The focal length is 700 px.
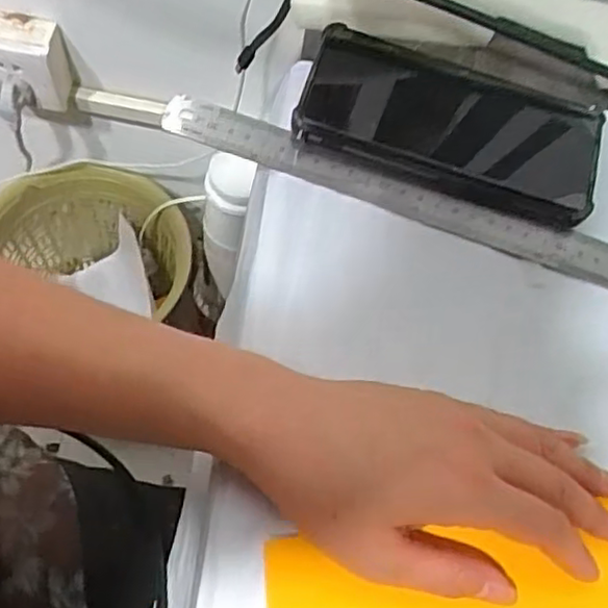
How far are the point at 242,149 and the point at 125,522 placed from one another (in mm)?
220

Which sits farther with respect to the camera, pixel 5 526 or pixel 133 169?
pixel 133 169

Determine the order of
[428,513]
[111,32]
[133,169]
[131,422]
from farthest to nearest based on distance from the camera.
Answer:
[133,169] → [111,32] → [131,422] → [428,513]

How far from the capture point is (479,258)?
36.5 centimetres

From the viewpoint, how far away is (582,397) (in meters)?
0.336

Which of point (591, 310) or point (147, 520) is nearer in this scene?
point (591, 310)

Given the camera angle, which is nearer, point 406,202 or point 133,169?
point 406,202

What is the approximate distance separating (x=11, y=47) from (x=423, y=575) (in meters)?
0.625

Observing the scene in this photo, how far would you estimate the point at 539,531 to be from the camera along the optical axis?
0.276 m

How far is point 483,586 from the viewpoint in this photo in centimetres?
28.7

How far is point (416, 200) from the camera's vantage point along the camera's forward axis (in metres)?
0.373

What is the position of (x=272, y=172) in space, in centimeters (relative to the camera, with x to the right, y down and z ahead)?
(-1.7, -7.1, 37.3)

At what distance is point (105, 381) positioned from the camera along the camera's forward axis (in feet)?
0.944

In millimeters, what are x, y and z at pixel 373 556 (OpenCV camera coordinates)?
(27, 97, 270)

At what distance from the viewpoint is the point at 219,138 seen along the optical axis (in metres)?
0.379

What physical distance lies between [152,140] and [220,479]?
59.2cm

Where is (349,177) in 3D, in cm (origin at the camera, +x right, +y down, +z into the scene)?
(2.4, -6.8, 37.7)

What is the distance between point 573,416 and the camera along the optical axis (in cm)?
33.4

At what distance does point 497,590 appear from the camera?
289mm

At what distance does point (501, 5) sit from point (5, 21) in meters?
0.507

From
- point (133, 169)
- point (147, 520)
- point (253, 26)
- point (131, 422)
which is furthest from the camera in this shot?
point (133, 169)

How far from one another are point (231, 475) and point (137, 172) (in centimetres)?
63.2
